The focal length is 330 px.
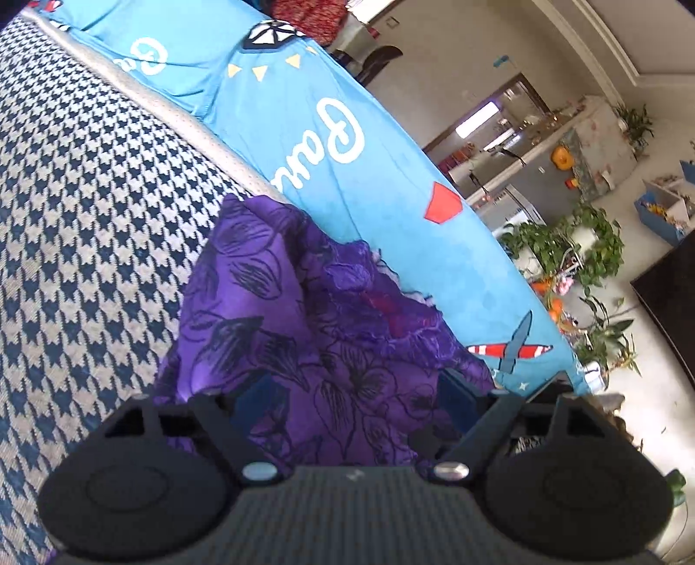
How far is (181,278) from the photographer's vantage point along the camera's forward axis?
0.24m

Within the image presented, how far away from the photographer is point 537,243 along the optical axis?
140.7 centimetres

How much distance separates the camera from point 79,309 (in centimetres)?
16.5

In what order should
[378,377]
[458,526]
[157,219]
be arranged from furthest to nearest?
[378,377] > [157,219] > [458,526]

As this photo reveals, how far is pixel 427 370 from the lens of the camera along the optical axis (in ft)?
1.23

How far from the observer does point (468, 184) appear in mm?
2377

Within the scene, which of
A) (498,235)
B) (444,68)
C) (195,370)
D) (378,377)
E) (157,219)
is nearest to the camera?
(195,370)

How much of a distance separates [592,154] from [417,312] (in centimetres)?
229.5

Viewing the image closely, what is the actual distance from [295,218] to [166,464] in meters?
0.27

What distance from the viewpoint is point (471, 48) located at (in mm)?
2988

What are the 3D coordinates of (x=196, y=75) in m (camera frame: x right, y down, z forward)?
(-0.201, -0.284, 0.301)

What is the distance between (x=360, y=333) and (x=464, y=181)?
2.57 m

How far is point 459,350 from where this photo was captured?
47.2 centimetres

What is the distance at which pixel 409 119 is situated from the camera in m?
3.67

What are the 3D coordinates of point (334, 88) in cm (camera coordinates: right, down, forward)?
(-2.6, -26.4, 34.1)

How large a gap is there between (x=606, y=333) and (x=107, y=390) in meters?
1.63

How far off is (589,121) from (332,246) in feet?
7.81

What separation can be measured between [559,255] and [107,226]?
5.671 ft

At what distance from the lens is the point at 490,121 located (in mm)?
3596

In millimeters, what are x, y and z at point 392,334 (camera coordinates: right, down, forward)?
(44, 40, 373)

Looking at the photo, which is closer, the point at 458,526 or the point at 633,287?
the point at 458,526

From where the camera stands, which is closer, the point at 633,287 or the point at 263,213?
the point at 263,213

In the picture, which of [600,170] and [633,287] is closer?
[633,287]
